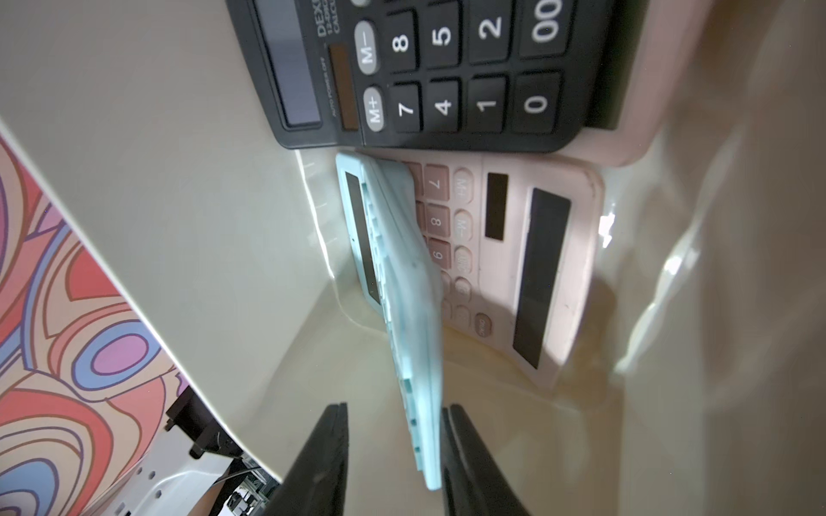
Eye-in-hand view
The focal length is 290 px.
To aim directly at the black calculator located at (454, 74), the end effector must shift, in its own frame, up.
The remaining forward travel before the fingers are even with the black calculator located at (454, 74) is 6.5cm.
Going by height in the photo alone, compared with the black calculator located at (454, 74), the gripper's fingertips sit lower.
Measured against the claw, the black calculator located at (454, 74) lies right.
